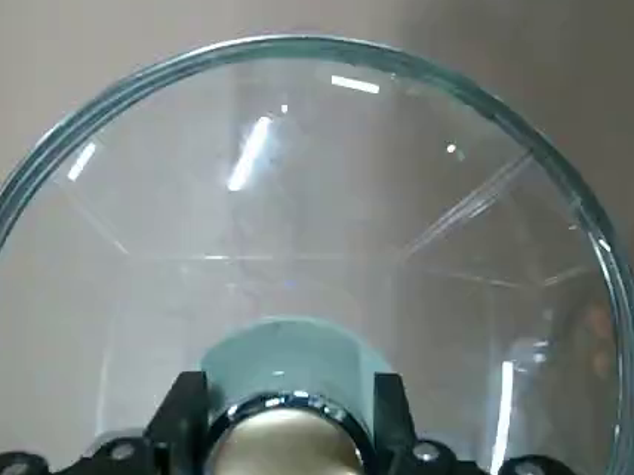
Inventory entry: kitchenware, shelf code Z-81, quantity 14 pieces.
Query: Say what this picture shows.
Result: A large round piece of clear glass that looks like a lid, with a shiny metallic knob between black gripper parts, against a plain greyish-beige background.
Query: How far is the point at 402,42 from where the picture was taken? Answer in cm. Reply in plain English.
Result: The depth is 34.9 centimetres.
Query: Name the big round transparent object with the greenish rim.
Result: a glass lid
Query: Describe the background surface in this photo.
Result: a plain greyish-beige surface
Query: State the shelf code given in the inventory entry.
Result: Z-81
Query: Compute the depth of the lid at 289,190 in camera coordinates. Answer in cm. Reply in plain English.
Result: 32.6 centimetres, roughly.
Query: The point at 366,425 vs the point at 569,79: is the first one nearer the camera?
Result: yep
